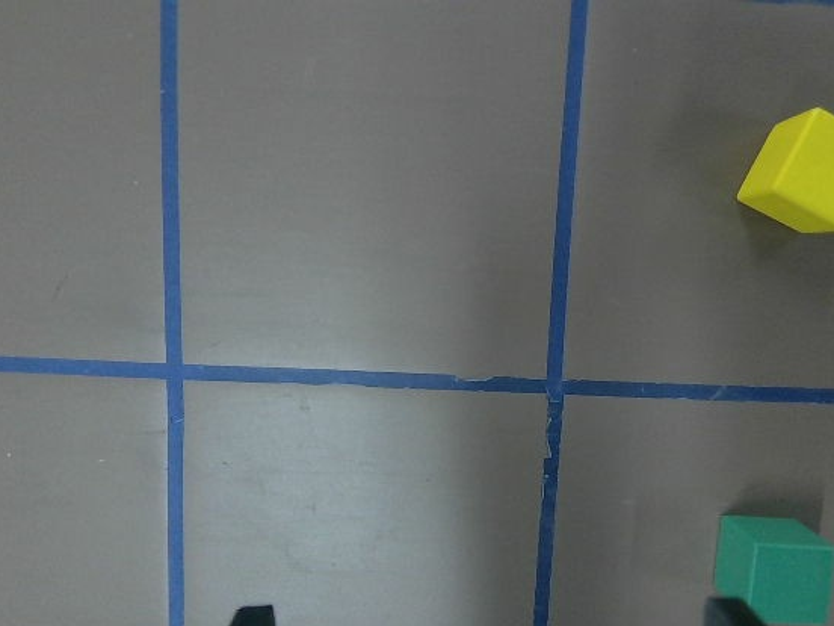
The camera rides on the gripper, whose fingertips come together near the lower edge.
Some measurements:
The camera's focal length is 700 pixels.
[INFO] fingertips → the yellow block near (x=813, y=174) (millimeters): 336
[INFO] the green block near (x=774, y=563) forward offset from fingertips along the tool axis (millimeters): 244
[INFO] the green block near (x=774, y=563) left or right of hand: right
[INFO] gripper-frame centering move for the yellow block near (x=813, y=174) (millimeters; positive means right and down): [194, -135]
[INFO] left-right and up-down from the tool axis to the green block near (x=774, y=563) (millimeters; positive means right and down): [188, 86]
